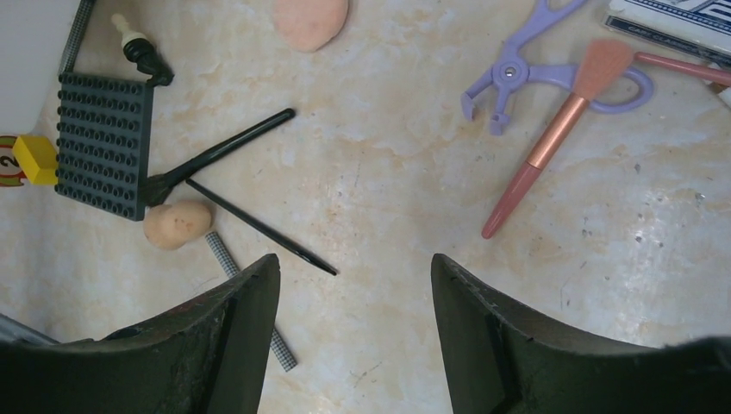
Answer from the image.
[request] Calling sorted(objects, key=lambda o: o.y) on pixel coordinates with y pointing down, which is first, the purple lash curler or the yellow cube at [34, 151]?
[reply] the purple lash curler
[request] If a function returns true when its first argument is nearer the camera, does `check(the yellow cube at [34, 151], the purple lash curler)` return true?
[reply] no
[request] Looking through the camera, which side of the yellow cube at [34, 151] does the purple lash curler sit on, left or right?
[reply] right
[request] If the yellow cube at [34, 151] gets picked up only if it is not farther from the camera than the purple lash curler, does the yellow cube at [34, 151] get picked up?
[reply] no
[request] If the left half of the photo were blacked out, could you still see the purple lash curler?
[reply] yes
